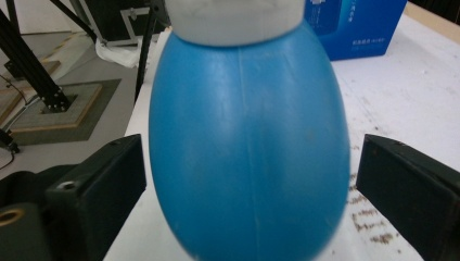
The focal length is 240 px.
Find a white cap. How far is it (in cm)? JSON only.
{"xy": [216, 23], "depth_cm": 4.5}
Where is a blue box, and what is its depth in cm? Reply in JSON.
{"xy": [354, 24], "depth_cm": 32.6}
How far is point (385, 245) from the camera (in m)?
0.176
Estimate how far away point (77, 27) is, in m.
2.470
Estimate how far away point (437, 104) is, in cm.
27.6
